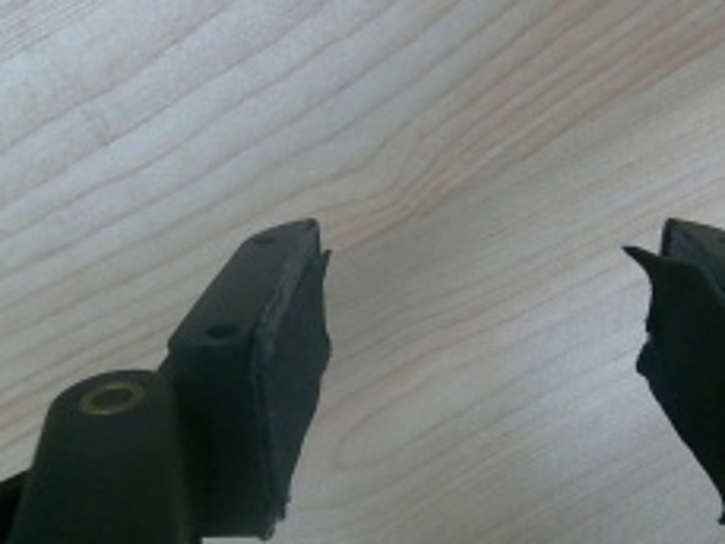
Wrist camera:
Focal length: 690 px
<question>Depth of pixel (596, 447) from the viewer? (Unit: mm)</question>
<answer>174 mm</answer>
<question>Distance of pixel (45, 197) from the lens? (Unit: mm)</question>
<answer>185 mm</answer>
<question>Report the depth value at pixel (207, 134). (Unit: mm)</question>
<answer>182 mm</answer>
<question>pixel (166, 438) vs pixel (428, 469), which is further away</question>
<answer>pixel (428, 469)</answer>
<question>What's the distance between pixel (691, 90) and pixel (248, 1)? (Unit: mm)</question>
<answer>117 mm</answer>
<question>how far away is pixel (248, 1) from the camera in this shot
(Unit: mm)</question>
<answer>181 mm</answer>
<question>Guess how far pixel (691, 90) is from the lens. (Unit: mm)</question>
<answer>173 mm</answer>
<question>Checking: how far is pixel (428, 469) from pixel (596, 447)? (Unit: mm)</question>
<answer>45 mm</answer>
